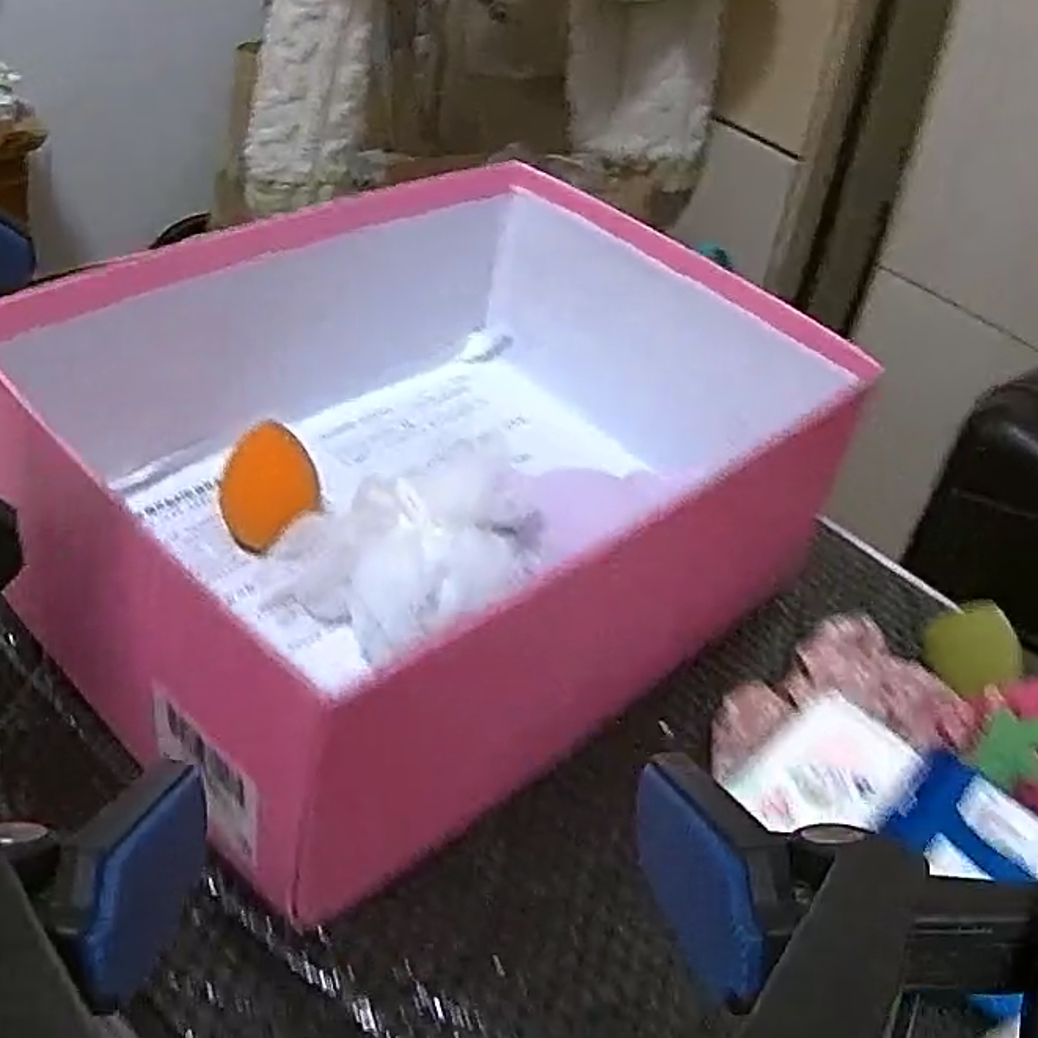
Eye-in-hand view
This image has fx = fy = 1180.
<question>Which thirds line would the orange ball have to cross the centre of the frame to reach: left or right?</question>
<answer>Right</answer>
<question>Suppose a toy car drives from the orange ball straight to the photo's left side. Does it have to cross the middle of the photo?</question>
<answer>No</answer>
